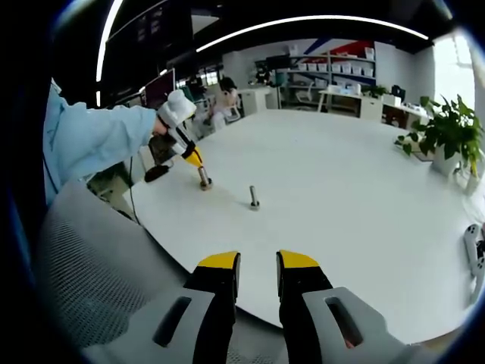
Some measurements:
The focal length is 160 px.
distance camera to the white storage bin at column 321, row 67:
387.7 centimeters.
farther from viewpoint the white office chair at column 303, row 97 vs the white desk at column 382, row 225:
The white office chair.
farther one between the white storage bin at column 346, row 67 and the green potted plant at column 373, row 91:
The white storage bin.
